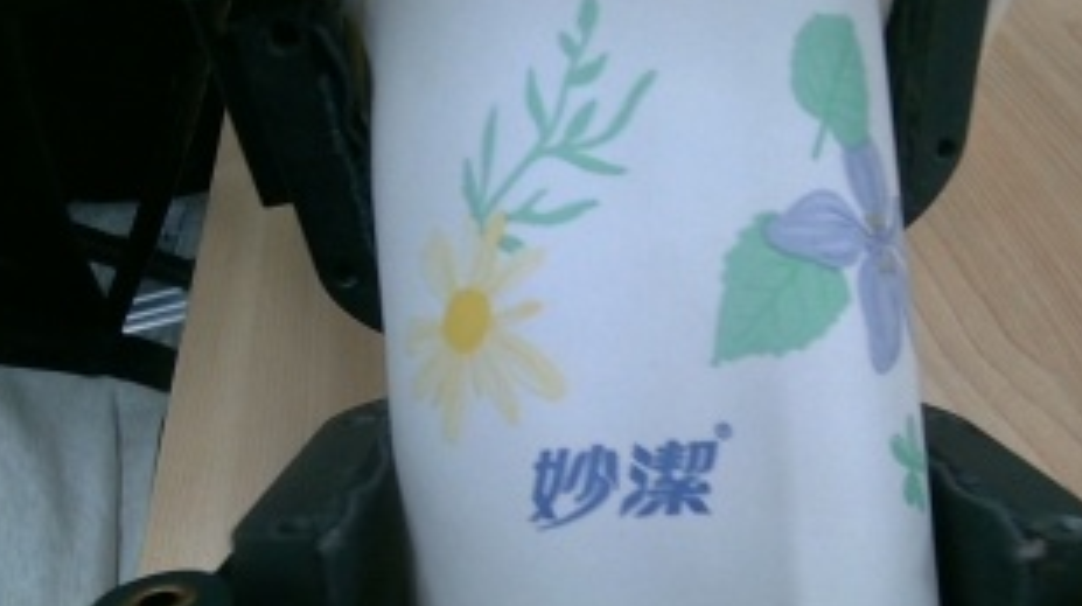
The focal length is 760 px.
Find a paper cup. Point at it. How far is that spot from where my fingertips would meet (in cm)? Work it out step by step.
Where the fingertips would meet: at (636, 453), depth ≈ 11.2 cm
Paper cup: at (653, 369), depth ≈ 6.1 cm
Forward = object depth − fingertip depth = 6.1 − 11.2 = -5.1 cm
Right of the fingertips ≈ -0.3 cm
Down from the fingertips ≈ -1.0 cm
Total distance = √(forward² + right² + down²) = √((-5.1)² + (-0.3)² + (-1.0)²) = 5.2 cm
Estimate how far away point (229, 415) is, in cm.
24.1
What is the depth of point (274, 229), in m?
0.294
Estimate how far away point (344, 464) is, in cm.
7.9
